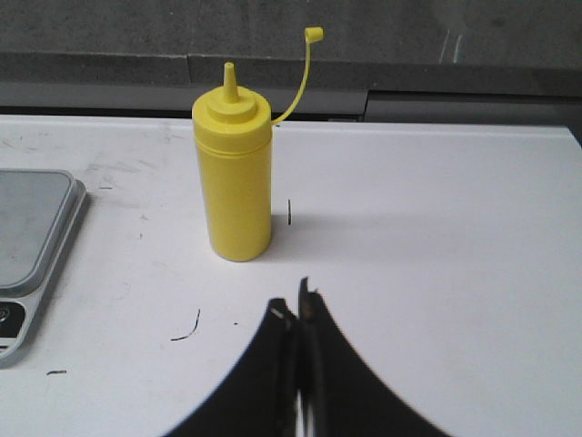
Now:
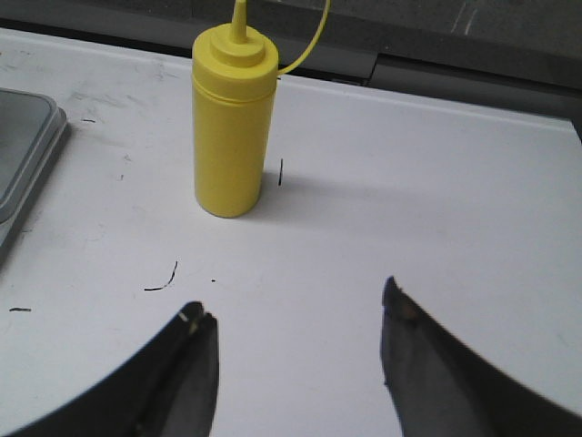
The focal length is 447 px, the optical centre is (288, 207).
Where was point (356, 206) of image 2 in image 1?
[365, 236]
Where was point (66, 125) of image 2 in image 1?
[86, 194]
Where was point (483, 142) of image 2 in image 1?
[482, 159]
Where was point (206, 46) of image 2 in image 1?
[204, 109]
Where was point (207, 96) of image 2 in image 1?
[210, 152]
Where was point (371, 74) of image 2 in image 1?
[364, 109]
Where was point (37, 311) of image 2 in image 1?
[72, 372]
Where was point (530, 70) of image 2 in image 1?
[516, 86]
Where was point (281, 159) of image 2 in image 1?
[288, 200]
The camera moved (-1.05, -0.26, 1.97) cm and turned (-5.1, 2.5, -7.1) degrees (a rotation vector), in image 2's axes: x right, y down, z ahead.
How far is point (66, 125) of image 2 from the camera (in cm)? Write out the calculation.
In image 1: (86, 194)
Lens distortion: small
With the camera's turn undone = (86, 194) rotated by (5.1, -2.5, 7.1) degrees = (66, 126)
Parallax in y = 126 - 125 = 1 px, too small to triangulate
Depth ≈ 46.4 cm
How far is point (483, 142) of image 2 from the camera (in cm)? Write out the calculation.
In image 1: (482, 159)
Lens distortion: small
With the camera's turn undone = (482, 159) rotated by (5.1, -2.5, 7.1) degrees = (468, 143)
Parallax in x = 468 - 483 = -15 px
Pixels from centre = 468 - 288 = 180 px
Depth = (focal length · move right - pixels from centre · move ahead) / parallax = (447 · (-1.05) - 180 · 1.97) / (-15) = (-469.35 - 354.6) / (-15) = -823.95 / (-15) = 54.9 cm
